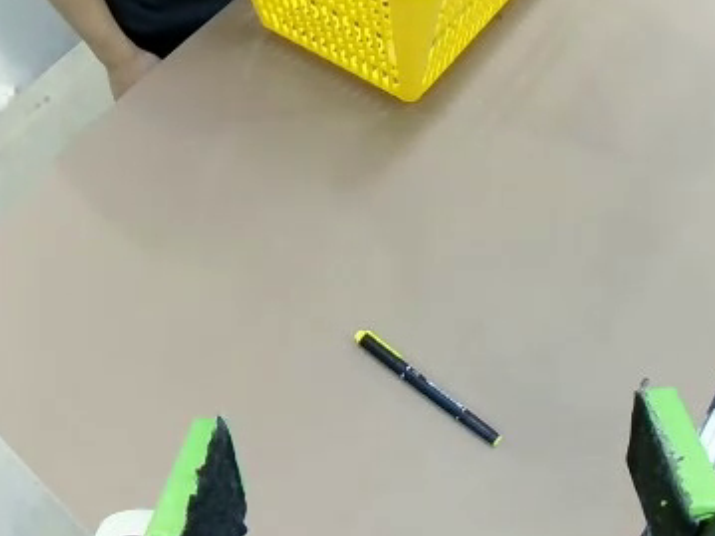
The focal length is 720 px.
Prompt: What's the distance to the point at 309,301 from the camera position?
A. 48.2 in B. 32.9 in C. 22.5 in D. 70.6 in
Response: C.

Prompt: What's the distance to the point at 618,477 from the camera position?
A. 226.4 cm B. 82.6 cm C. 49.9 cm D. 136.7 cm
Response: C.

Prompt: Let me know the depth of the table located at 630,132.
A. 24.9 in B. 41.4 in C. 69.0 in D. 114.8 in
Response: A.

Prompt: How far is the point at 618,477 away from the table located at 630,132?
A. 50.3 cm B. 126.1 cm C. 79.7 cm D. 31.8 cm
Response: D.

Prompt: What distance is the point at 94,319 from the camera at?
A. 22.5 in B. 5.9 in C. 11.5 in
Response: A.

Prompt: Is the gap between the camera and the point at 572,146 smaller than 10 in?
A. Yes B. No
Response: B.

